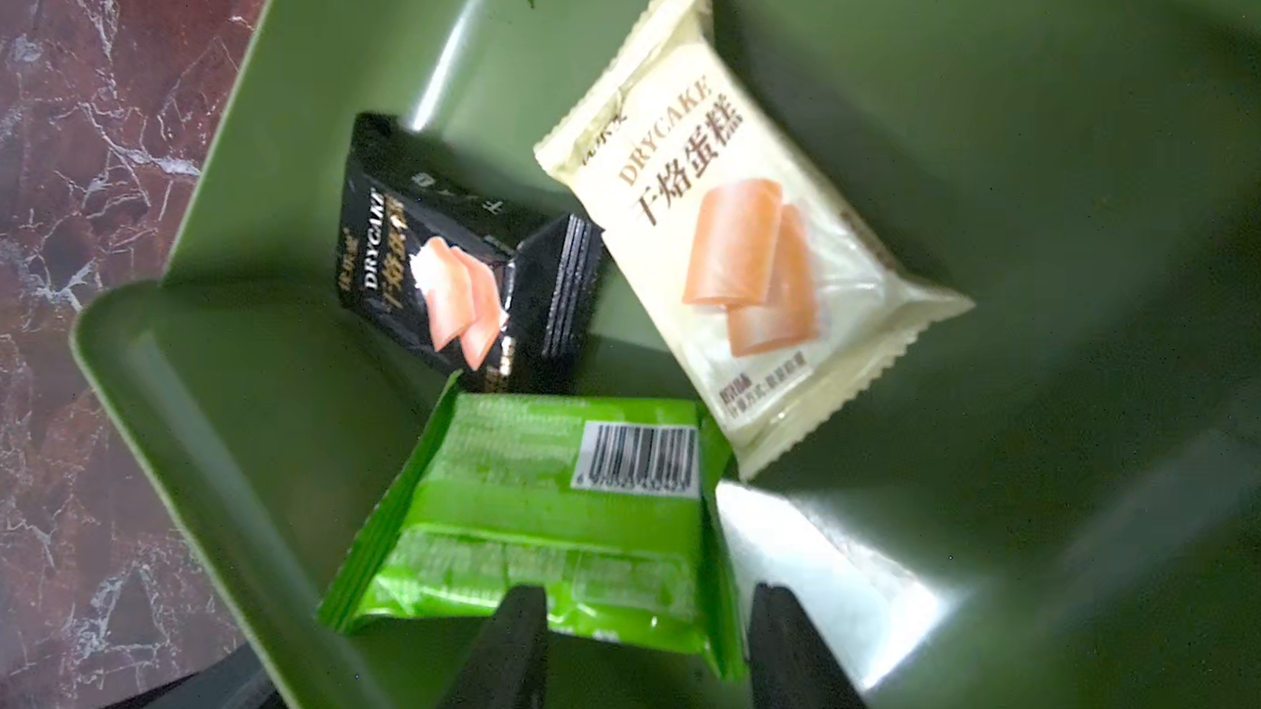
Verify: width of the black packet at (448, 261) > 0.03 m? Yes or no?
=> yes
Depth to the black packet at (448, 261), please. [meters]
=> 0.146 m
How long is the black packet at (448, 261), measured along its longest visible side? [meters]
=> 0.073 m
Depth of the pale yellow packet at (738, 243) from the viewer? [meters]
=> 0.120 m
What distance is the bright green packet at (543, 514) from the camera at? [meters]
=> 0.118 m
